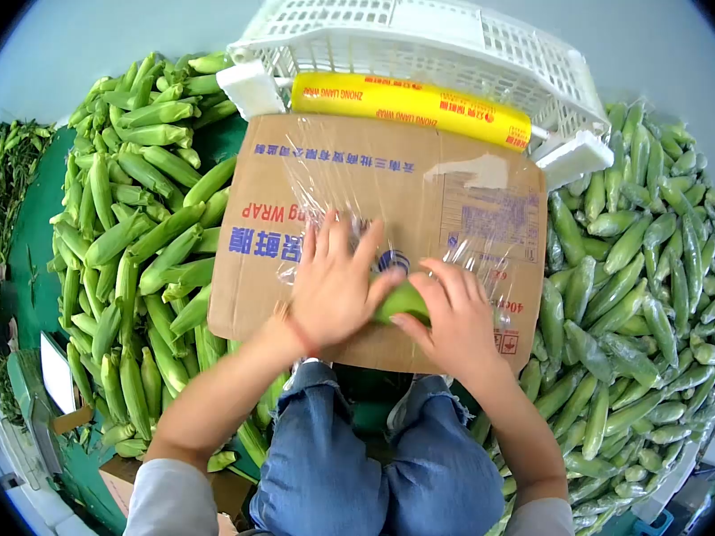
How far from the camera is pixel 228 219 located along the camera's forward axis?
1.152 feet

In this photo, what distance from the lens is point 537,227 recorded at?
0.364 m

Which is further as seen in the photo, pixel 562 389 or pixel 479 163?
pixel 562 389

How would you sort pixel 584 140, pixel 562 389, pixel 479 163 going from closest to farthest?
pixel 584 140, pixel 479 163, pixel 562 389

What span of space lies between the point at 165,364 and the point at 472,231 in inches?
25.61

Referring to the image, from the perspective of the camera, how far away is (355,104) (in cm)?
39.4

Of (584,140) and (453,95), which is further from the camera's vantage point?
(453,95)

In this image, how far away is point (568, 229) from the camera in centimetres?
49.5

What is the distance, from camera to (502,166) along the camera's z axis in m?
0.365

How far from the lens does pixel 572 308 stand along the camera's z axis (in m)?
0.463

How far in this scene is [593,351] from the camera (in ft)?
1.394

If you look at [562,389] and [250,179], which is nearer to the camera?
[250,179]

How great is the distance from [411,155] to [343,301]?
0.776 ft

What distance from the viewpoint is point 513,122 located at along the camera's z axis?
36.8cm

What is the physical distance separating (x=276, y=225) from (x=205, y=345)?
329 mm

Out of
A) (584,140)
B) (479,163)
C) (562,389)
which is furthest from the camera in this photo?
(562,389)

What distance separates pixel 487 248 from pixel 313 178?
26.3 centimetres

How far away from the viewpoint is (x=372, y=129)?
372 millimetres

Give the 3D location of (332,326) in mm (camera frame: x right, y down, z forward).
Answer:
(-24, 56, 261)

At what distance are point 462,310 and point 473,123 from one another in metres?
0.322

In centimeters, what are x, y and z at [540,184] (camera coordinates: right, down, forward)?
(30.2, -13.9, 36.8)

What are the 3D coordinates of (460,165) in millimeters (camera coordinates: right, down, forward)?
(150, -150, 365)

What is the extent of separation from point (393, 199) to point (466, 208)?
0.345ft
